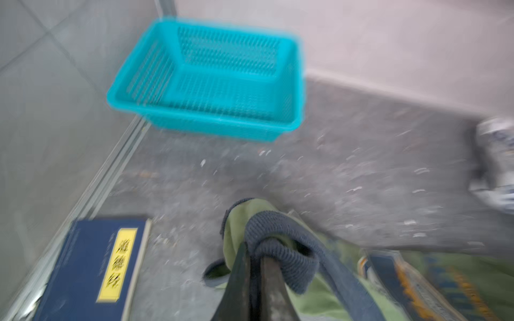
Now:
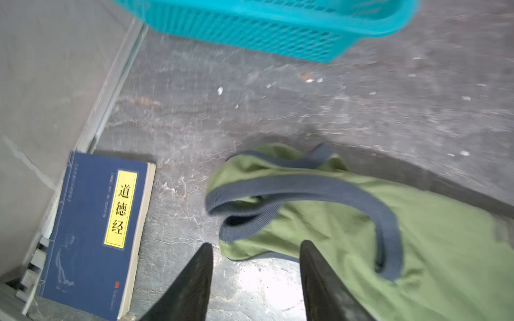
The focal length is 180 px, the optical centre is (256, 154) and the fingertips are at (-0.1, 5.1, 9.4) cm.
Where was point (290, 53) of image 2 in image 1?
[247, 137]
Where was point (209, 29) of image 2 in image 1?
[194, 127]
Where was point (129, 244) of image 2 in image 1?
[124, 295]
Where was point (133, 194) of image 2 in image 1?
[132, 246]
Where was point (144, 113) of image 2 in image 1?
[143, 182]
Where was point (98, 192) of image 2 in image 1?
[96, 251]
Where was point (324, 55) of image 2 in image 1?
[268, 138]
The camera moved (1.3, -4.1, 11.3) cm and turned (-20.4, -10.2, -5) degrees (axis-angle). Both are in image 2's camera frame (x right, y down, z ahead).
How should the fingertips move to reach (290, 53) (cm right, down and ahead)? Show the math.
Match in image 1: (247, 137)
Lens distortion: small, but non-square pixels can throw off triangulation
Depth by eye: about 24.7 cm
Right of the camera: about 4.6 cm
Down from the camera: about -13.0 cm
Offset = (right, down, depth) - fingertips = (4.6, -13.0, 24.7) - (-0.1, 5.1, 9.4) = (4.7, -18.1, 15.3) cm
Between the fingers? no
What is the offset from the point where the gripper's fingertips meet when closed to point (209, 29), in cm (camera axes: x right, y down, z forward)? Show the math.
Match in image 1: (194, 127)
Lens distortion: small, but non-square pixels can throw off triangulation
Depth by eye: about 23.7 cm
Right of the camera: about -6.2 cm
Down from the camera: about -15.5 cm
Offset = (right, down, depth) - fingertips = (-6.2, -15.5, 23.7) - (-0.1, 5.1, 9.4) = (-6.1, -20.6, 14.3) cm
Between the fingers? no
